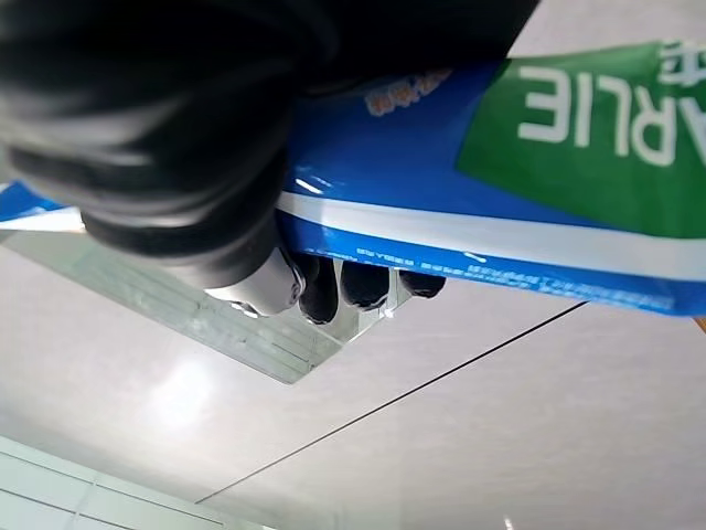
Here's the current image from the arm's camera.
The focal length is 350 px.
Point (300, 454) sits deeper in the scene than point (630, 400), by 36.8 cm.
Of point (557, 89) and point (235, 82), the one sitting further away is point (557, 89).
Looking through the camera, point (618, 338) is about 55.5 cm away.
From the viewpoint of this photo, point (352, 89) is 8.7 cm away.
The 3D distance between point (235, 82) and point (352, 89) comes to 3.7 cm.
